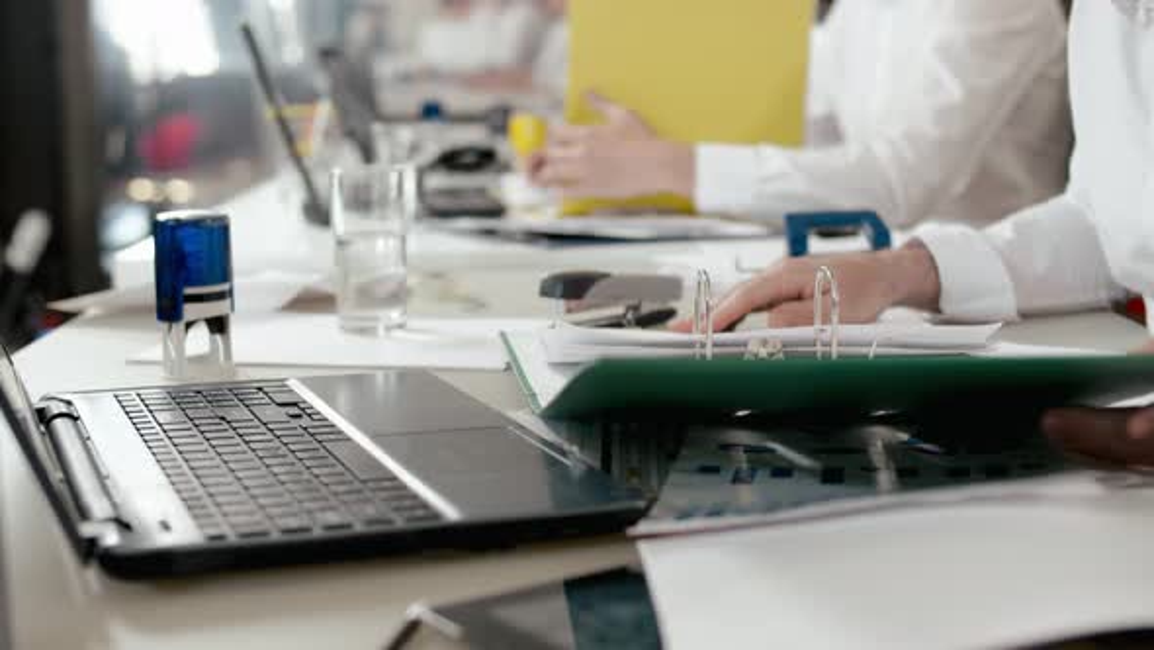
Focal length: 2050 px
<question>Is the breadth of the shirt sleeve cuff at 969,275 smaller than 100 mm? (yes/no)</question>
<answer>yes</answer>
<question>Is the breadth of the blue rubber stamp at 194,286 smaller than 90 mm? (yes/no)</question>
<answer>yes</answer>
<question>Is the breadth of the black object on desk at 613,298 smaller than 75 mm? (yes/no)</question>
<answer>yes</answer>
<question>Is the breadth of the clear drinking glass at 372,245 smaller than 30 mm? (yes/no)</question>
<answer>no</answer>
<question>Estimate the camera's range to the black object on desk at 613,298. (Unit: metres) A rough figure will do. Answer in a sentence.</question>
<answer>The black object on desk at 613,298 has a depth from the camera of 1.59 m.</answer>
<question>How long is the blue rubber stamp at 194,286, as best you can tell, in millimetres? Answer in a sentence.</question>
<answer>Tip to tip, the blue rubber stamp at 194,286 measures about 118 mm.</answer>
